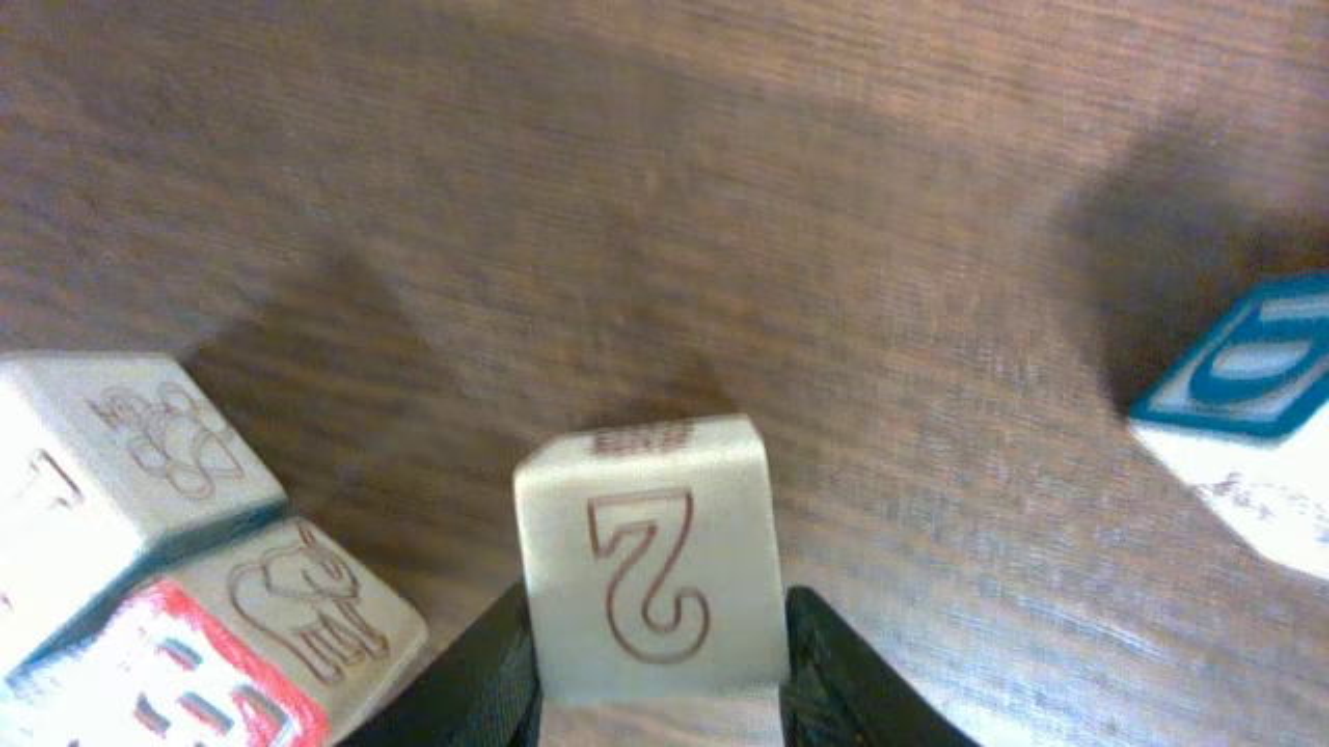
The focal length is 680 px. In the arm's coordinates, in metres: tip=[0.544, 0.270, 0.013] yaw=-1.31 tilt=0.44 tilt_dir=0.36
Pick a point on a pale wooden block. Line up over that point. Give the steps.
Pale wooden block: at (644, 499)
Going straight down, the gripper lands at: (657, 619)
Error right in the image ~ -0.001 m
Error up in the image ~ 0.020 m
Image right, in the arm's axes = (cos(yaw), sin(yaw)) = (cos(-1.31), sin(-1.31)) = (0.258, -0.966)
Image up, in the arm's axes = (-sin(yaw), cos(yaw)) = (0.966, 0.258)
Move = error right * image right + error up * image up = -0.001 * (0.258, -0.966) + 0.020 * (0.966, 0.258) = (0.019, 0.006) m
New position = tip + move = (0.544, 0.270) + (0.019, 0.006) = (0.563, 0.276) m
Distance to move = sqrt(0.019**2 + 0.006**2) = 0.01992 m
Lined up to begin with (within 0.02 m)? 0.01992 < 0.02, so yes
